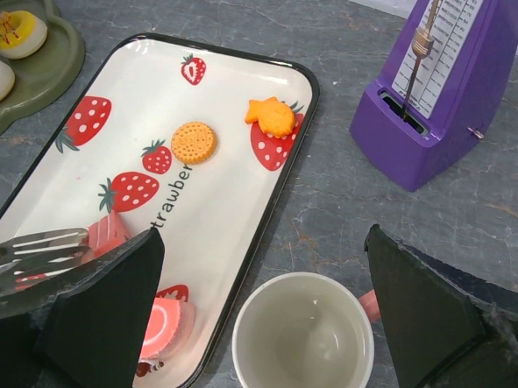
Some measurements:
Q: Picture the gripper moving 60 cm forward the way it points: would its fingertips end up past the strawberry-print tray seen at [170, 82]? Format: JSON
A: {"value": true}
Q: Which way must the strawberry-print tray seen at [170, 82] move to be centred horizontally in the photo, right or left? Format: JSON
A: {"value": "right"}
Q: Looking at this image, if the gripper moves 40 cm forward, will the fingertips travel beyond the round cookie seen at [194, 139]? Format: JSON
A: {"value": true}
Q: Would you say the claw sits to the left of the round cookie? Format: JSON
A: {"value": false}
